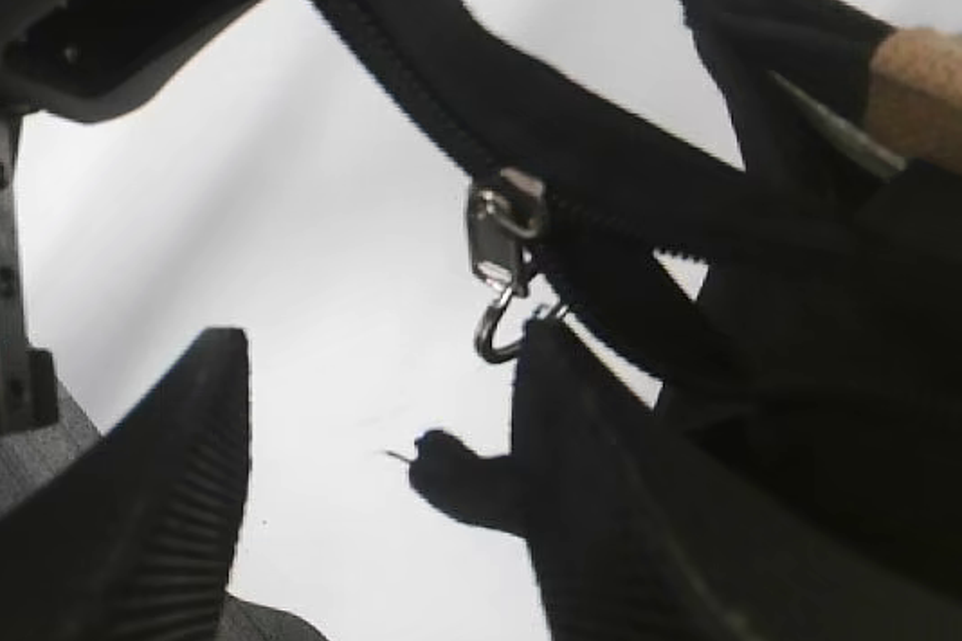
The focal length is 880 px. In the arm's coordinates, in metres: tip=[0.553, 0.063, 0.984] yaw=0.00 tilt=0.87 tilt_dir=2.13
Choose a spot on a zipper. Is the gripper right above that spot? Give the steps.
Zipper: pixel (404, 27)
Where the gripper would land: (703, 432)
Error right in the image ≈ 0.018 m, after correcting for the viewing angle (in raw pixels, the point is left of the landing spot)
Error up in the image ≈ 0.040 m
Image right, in the arm's axes = (cos(yaw), sin(yaw)) = (cos(0.00), sin(0.00)) = (1.000, 0.000)
Image up, in the arm's axes = (-sin(yaw), cos(yaw)) = (0.000, 1.000)
Move = error right × image right + error up × image up = 0.018 × (1.000, 0.000) + 0.040 × (0.000, 1.000) = (0.018, 0.040) m
New position = tip + move = (0.553, 0.063) + (0.018, 0.040) = (0.571, 0.103) m
Length of the move = √(0.018² + 0.040²) = 0.044 m
Lined up (within 0.02 m)? 0.044 ≥ 0.02, so no
